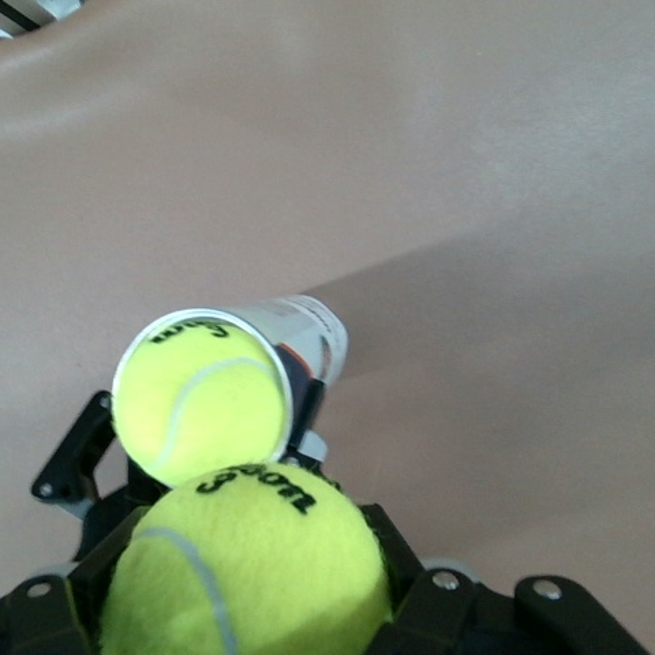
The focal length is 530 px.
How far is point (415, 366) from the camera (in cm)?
40.2
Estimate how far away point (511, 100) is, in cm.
36.7
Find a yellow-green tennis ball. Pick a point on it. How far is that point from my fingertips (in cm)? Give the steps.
Where the fingertips would meet: pixel (259, 521), depth ≈ 16.4 cm
Yellow-green tennis ball: pixel (253, 560), depth ≈ 10.5 cm
Ahead = object depth - fingertip depth = 10.5 - 16.4 = -5.9 cm
Right of the fingertips ≈ 0.3 cm
Down from the fingertips ≈ -1.4 cm
Total distance = sqrt(ahead^2 + right^2 + down^2) = sqrt((-5.9)^2 + 0.3^2 + (-1.4)^2) = 6.1 cm
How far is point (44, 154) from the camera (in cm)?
42.9
